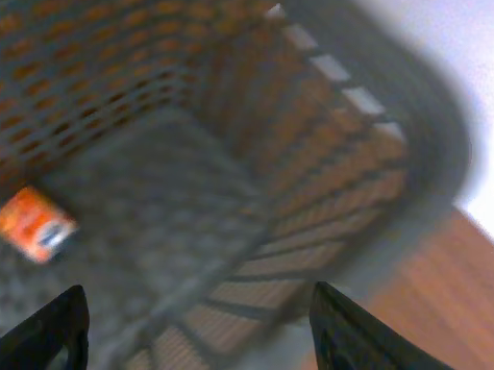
How deep is the orange packet relative to the fingertips, in the gripper's pointing direction?
24.0 centimetres.
Are my finger tips less than 20 centimetres off from the grey slotted basket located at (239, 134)? Return a boolean.
False
Right or left: which way to slide the gripper toward the orange packet?
Left.
